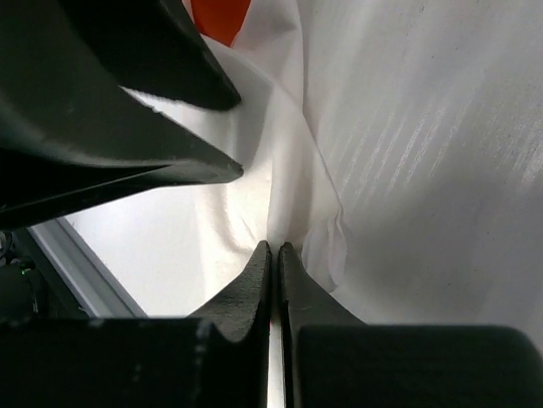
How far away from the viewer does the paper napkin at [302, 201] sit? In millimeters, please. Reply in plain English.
The distance from the camera to the paper napkin at [302, 201] is 145 millimeters.

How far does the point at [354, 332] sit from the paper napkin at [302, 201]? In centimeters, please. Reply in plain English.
The distance from the paper napkin at [302, 201] to the point at [354, 332] is 11.1 centimeters.

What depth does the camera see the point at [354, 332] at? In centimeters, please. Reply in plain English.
The z-distance from the camera to the point at [354, 332] is 3.4 centimeters.

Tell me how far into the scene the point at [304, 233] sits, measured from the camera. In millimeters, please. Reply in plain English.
The camera sees the point at [304, 233] at a depth of 146 millimeters.

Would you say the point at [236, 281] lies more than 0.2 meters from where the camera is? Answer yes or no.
No.

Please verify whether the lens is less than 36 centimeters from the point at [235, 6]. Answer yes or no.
Yes.

